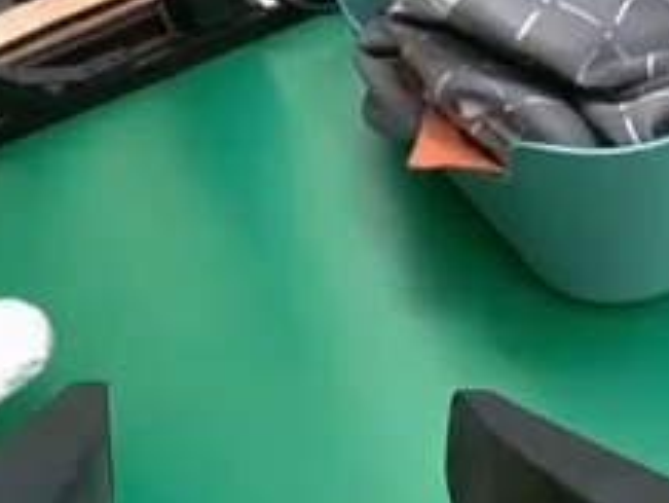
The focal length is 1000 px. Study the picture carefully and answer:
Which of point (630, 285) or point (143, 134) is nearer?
point (630, 285)

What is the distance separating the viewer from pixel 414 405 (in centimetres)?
47.7

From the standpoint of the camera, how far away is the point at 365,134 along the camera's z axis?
61.5 cm

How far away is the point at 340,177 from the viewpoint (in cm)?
59.3

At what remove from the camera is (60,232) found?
0.612 meters

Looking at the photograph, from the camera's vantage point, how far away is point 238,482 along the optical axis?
465 millimetres

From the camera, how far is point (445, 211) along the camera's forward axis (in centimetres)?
56.0

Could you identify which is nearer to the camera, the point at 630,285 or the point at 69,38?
the point at 630,285

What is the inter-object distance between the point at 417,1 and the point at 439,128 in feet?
0.185

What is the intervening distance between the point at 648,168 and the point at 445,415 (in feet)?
0.468

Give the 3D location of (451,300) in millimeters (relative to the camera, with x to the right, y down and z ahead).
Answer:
(56, 25, 515)

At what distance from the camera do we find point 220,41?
2.292ft

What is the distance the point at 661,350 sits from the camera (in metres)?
0.475

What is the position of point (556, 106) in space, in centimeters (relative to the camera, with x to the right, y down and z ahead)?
(8.9, -5.9, 42.8)

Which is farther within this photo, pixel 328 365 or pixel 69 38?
pixel 69 38

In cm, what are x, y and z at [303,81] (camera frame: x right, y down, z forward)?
(-2.2, -11.1, 66.2)

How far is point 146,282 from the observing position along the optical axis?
568mm

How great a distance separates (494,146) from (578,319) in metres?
0.105

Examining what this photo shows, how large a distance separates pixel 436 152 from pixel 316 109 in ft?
0.670

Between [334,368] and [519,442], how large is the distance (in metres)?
0.409

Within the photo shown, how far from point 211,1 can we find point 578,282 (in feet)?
1.115
